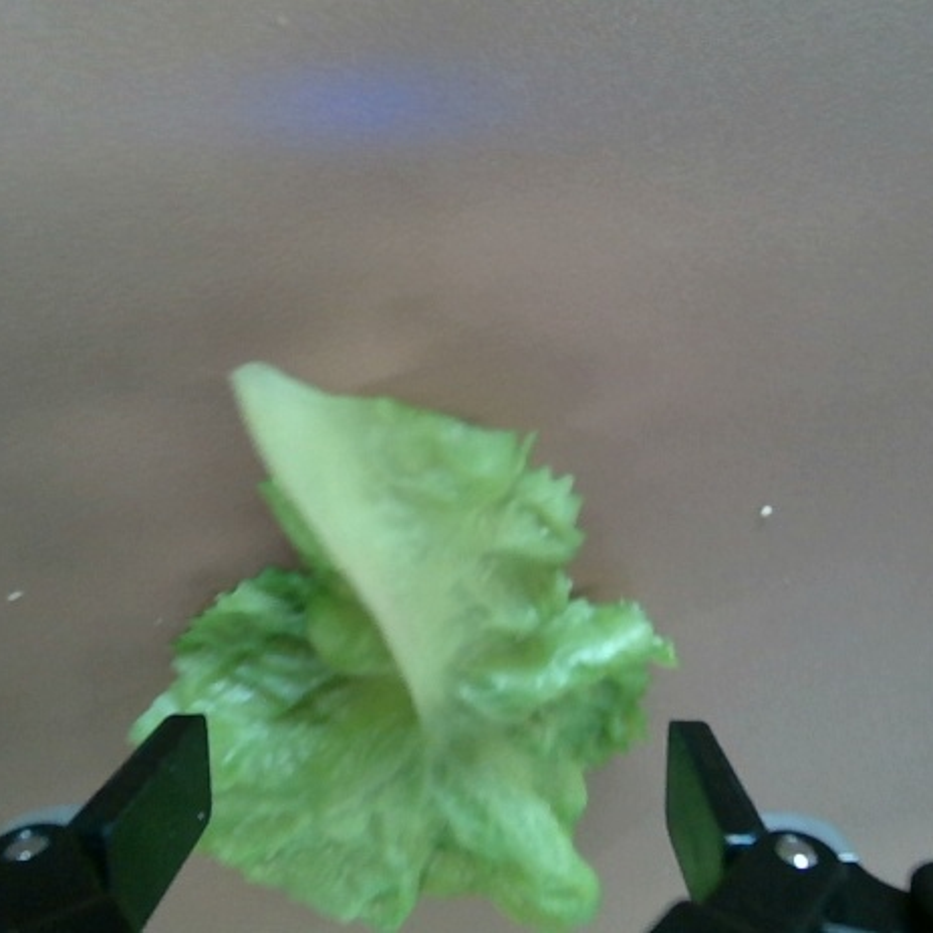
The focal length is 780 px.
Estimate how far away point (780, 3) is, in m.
0.12
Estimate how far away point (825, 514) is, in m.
0.17
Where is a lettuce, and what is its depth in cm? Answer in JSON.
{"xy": [414, 692], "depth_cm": 14.1}
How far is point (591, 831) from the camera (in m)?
0.21
